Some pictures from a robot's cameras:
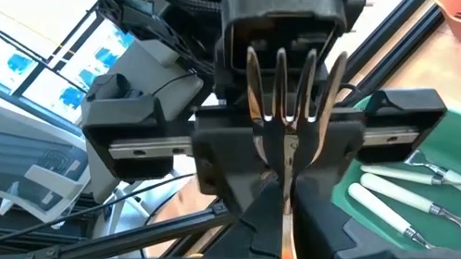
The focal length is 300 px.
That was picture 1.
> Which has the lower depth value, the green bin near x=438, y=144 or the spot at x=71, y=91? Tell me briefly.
The green bin near x=438, y=144 is nearer.
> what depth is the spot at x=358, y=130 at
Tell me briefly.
0.14 m from the camera.
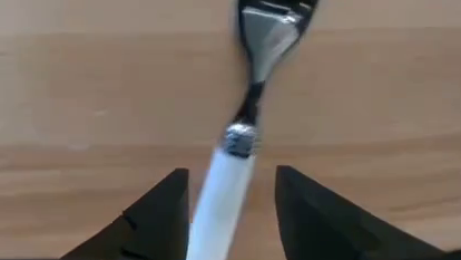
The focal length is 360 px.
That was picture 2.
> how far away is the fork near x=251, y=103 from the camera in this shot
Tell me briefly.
Estimated at 0.11 m.
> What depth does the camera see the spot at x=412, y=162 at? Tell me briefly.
I'd estimate 0.13 m.
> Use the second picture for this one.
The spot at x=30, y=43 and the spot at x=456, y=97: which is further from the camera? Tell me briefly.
The farther one is the spot at x=456, y=97.
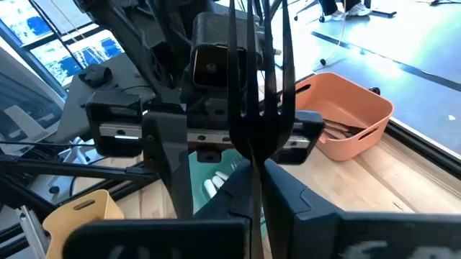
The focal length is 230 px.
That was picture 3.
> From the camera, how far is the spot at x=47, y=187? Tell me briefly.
Looks like 1.90 m.
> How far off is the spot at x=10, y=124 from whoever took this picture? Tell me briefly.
1.59 m, roughly.
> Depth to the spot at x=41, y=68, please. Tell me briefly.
I'd estimate 2.78 m.
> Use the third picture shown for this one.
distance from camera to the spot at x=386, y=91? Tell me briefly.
Around 1.76 m.
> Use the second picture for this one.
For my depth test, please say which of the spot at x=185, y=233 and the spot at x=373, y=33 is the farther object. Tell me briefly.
The spot at x=373, y=33.
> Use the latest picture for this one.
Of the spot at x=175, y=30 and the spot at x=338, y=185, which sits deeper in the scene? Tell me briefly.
The spot at x=338, y=185 lies farther out.
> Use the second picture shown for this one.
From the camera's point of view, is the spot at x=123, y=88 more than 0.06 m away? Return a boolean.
true
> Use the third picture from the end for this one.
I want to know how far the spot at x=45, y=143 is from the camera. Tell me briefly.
The camera is 1.74 m from the spot at x=45, y=143.
